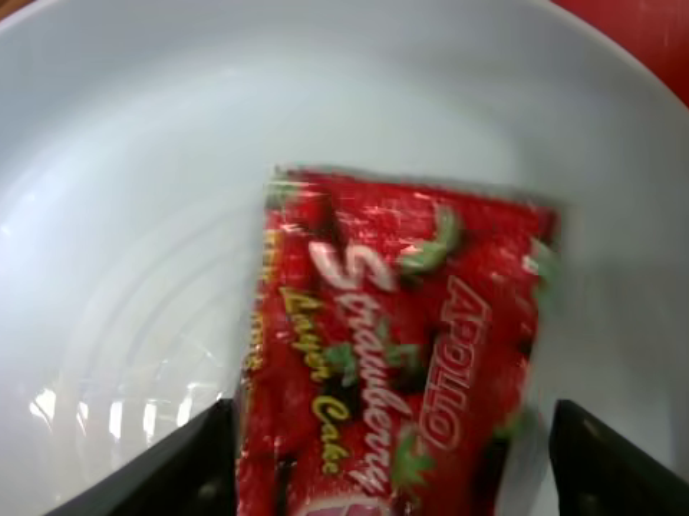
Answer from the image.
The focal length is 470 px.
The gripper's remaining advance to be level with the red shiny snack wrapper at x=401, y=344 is 0.2 inches.
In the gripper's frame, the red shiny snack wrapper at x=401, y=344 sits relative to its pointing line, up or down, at 0.6 inches up.
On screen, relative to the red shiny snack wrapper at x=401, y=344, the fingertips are lower.
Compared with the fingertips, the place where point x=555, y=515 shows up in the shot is lower.
